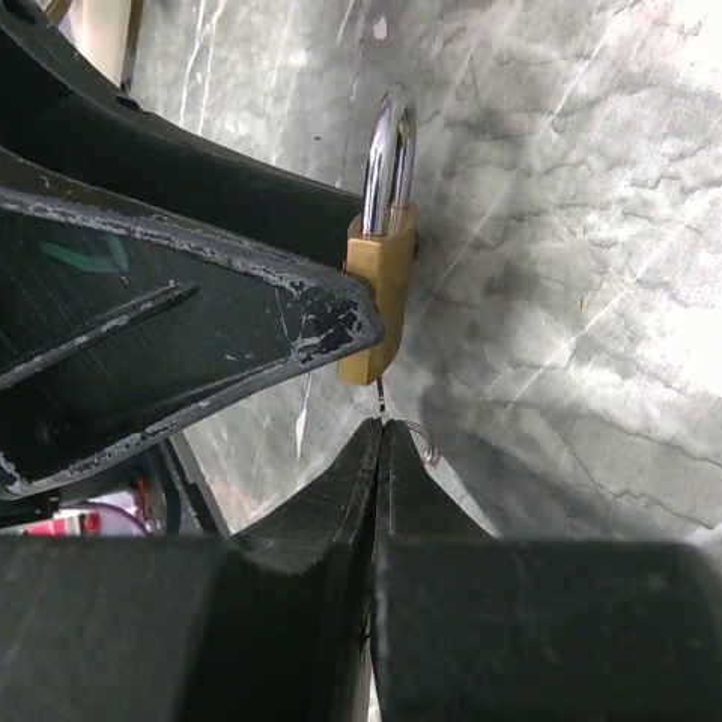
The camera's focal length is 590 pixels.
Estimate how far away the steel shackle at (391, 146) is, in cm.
10.9
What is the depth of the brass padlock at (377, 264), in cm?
11.4
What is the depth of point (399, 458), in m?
0.11
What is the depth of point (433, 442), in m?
0.16
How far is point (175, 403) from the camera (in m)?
0.12
